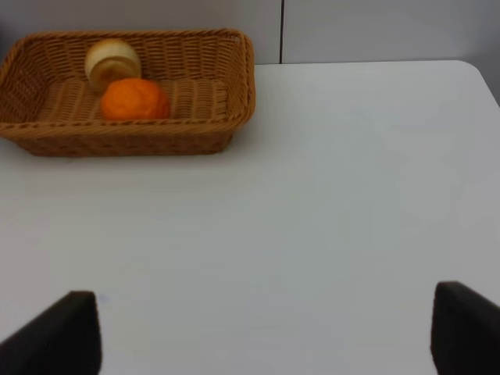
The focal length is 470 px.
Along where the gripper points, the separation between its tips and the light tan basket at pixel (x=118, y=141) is 392 mm.
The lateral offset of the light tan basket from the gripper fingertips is 143 mm to the left.
